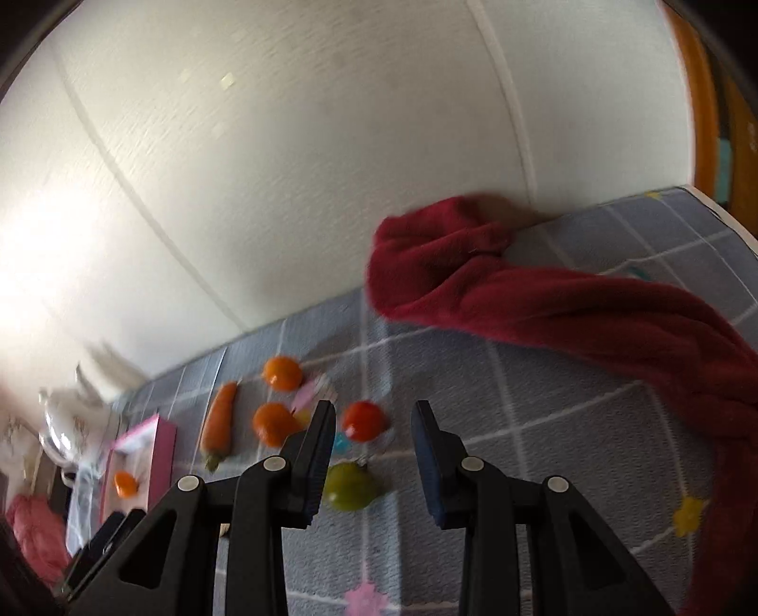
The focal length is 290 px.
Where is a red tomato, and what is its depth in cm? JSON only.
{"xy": [364, 420], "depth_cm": 18.8}
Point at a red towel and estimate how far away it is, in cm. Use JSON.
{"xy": [438, 270], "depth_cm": 20.2}
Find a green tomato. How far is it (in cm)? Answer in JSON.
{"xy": [351, 486], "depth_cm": 15.2}
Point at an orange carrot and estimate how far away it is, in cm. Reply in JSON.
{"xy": [217, 429], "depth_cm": 24.1}
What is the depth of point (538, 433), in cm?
15.1
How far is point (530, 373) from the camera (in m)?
0.179
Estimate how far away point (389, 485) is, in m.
0.170
